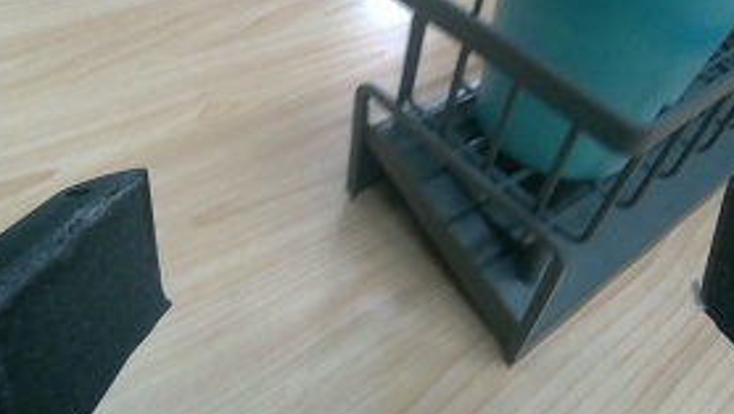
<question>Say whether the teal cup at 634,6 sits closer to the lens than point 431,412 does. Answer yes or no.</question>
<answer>yes</answer>
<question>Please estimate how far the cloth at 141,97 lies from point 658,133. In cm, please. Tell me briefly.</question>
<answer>I can't spot any cloth.</answer>
